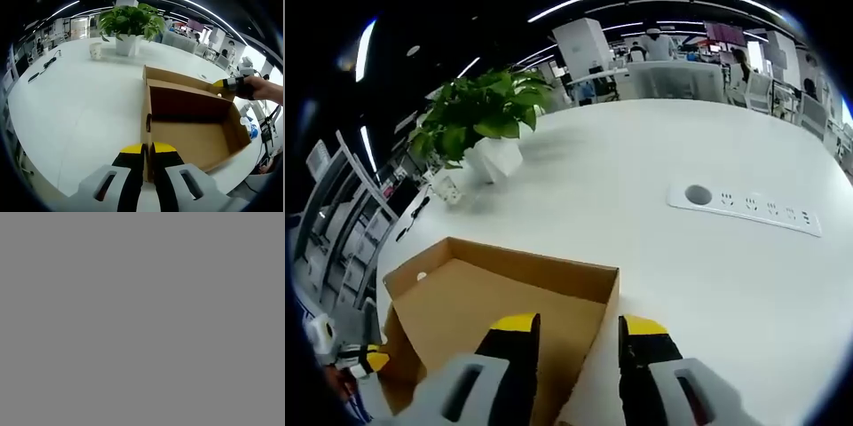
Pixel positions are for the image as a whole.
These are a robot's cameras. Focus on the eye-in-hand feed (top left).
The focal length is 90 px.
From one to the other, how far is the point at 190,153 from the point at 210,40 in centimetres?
395.9

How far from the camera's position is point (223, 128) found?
221 mm

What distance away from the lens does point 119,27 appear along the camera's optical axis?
308 millimetres

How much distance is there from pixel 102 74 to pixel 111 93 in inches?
4.60

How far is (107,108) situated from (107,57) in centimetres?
33.8

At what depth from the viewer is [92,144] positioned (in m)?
0.158

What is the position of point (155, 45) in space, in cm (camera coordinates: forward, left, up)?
(75.4, -9.4, 53.6)

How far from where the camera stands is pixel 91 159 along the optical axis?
137mm

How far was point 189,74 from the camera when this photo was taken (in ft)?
1.466

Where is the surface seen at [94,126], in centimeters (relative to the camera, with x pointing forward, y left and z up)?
(18.6, 11.6, -5.3)

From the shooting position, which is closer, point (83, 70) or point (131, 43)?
point (83, 70)

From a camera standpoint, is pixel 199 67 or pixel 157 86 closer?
pixel 157 86

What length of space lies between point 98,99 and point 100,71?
0.515 ft

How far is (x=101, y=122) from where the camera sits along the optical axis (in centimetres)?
19.7

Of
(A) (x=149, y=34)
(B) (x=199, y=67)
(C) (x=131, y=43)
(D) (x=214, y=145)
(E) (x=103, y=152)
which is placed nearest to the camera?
(E) (x=103, y=152)

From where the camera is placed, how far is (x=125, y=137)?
186mm

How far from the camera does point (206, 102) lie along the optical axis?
0.196m
